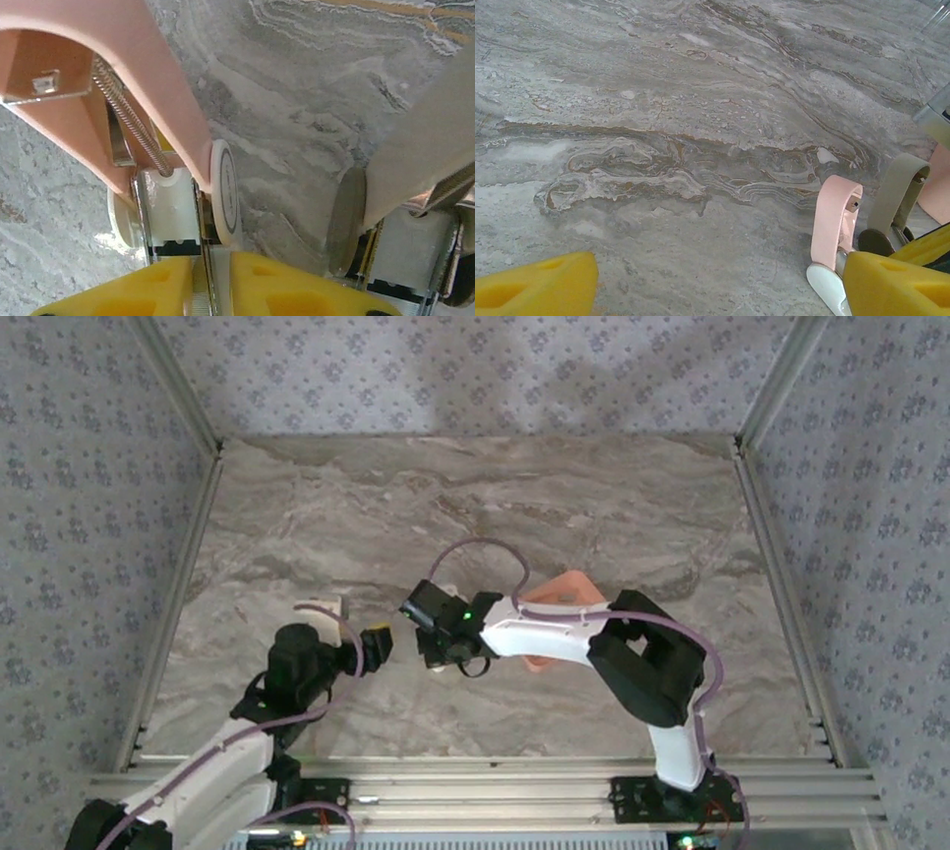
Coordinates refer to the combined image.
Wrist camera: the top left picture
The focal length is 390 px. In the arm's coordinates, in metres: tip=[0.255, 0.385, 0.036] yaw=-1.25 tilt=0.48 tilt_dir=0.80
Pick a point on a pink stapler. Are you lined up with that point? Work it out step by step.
Pink stapler: at (171, 209)
Going straight down, the gripper lands at: (211, 271)
Offset right in the picture ~ -0.009 m
Offset up in the picture ~ 0.015 m
Picture right, in the arm's axes = (cos(yaw), sin(yaw)) = (cos(-1.25), sin(-1.25)) = (0.315, -0.949)
Picture up, in the arm's axes = (-sin(yaw), cos(yaw)) = (0.949, 0.315)
Move = offset right * picture right + offset up * picture up = -0.009 * (0.315, -0.949) + 0.015 * (0.949, 0.315) = (0.011, 0.013) m
New position = tip + move = (0.255, 0.385) + (0.011, 0.013) = (0.266, 0.398) m
Length of the move = sqrt(0.011**2 + 0.013**2) = 0.017 m
Lined up (within 0.02 m)? 0.017 < 0.02, so yes
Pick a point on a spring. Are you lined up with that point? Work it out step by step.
Spring: at (132, 122)
Going straight down, the gripper lands at: (211, 271)
Offset right in the picture ~ -0.011 m
Offset up in the picture ~ 0.037 m
Picture right, in the arm's axes = (cos(yaw), sin(yaw)) = (cos(-1.25), sin(-1.25)) = (0.315, -0.949)
Picture up, in the arm's axes = (-sin(yaw), cos(yaw)) = (0.949, 0.315)
Move = offset right * picture right + offset up * picture up = -0.011 * (0.315, -0.949) + 0.037 * (0.949, 0.315) = (0.032, 0.022) m
New position = tip + move = (0.255, 0.385) + (0.032, 0.022) = (0.287, 0.407) m
Length of the move = sqrt(0.032**2 + 0.022**2) = 0.039 m
Lined up (within 0.02 m)? 0.039 >= 0.02, so no
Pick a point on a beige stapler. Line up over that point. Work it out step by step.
Beige stapler: at (451, 117)
Going straight down, the gripper lands at: (211, 271)
Offset right in the picture ~ 0.040 m
Offset up in the picture ~ 0.037 m
Picture right, in the arm's axes = (cos(yaw), sin(yaw)) = (cos(-1.25), sin(-1.25)) = (0.315, -0.949)
Picture up, in the arm's axes = (-sin(yaw), cos(yaw)) = (0.949, 0.315)
Move = offset right * picture right + offset up * picture up = 0.040 * (0.315, -0.949) + 0.037 * (0.949, 0.315) = (0.048, -0.026) m
New position = tip + move = (0.255, 0.385) + (0.048, -0.026) = (0.303, 0.359) m
Length of the move = sqrt(0.048**2 + (-0.026)**2) = 0.055 m
Lined up to begin with (within 0.02 m)? 0.055 >= 0.02, so no
